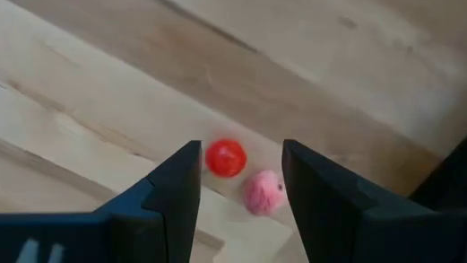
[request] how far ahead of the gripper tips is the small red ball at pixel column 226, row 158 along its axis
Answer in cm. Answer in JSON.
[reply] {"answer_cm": 6.2}
